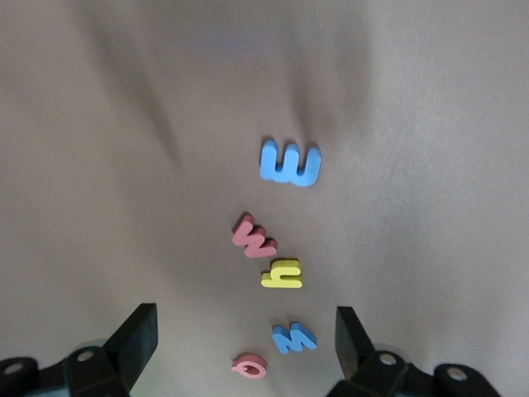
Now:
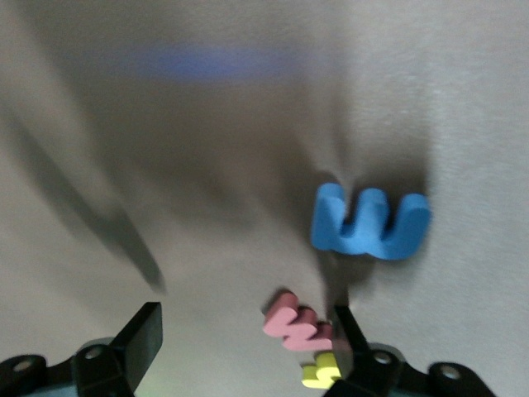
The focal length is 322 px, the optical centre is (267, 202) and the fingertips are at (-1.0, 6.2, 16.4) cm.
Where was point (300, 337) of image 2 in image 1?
[255, 245]
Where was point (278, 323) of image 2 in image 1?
[241, 234]
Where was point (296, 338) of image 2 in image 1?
[253, 247]
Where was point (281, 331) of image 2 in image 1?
[243, 241]
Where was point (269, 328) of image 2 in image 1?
[235, 239]
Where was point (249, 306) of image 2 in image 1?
[223, 226]
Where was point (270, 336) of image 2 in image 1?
[236, 245]
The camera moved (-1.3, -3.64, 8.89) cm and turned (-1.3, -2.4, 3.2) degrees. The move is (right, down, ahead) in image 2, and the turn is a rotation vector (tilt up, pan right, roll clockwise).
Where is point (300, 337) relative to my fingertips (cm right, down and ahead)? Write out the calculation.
In image 1: (255, 245)
Lens distortion: small
With the camera's turn undone = (255, 245) rotated by (1.3, 2.4, -3.2) degrees = (271, 238)
Disparity in y = 238 - 337 = -99 px
Pixels from centre = 238 - 202 = 36 px
Depth = (focal length * move down - pixels from centre * move ahead) / disparity = (322 * (-3.64) - 36 * 8.89) / (-99) = (-1172.08 - 320.04) / (-99) = -1492.12 / (-99) = 15.1 cm
Right of the camera = (x - centre x) * depth / focal length = (300 - 267) * 15.1 / 322 = 1.5 cm
Down from the camera = (y - centre y) * depth / focal length = (337 - 202) * 15.1 / 322 = 6.3 cm
Offset = (right, down, depth) - fingertips = (1.5, 6.3, 15.1) - (-1.0, 6.2, 16.4) = (2.5, 0.1, -1.3) cm
If I closed now, would that point be between the fingertips? maybe
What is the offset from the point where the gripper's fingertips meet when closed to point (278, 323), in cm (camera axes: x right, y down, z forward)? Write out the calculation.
In image 1: (241, 234)
Lens distortion: small
With the camera's turn undone = (241, 234) rotated by (1.3, 2.4, -3.2) degrees = (256, 228)
Disparity in y = 228 - 323 = -95 px
Pixels from centre = 228 - 202 = 26 px
Depth = (focal length * move down - pixels from centre * move ahead) / disparity = (322 * (-3.64) - 26 * 8.89) / (-95) = (-1172.08 - 231.14) / (-95) = -1403.22 / (-95) = 14.8 cm
Right of the camera = (x - centre x) * depth / focal length = (278 - 267) * 14.8 / 322 = 0.5 cm
Down from the camera = (y - centre y) * depth / focal length = (323 - 202) * 14.8 / 322 = 5.6 cm
Offset = (right, down, depth) - fingertips = (0.5, 5.6, 14.8) - (-1.0, 6.2, 16.4) = (1.5, -0.6, -1.6) cm
If I closed now, would that point be between the fingertips? yes
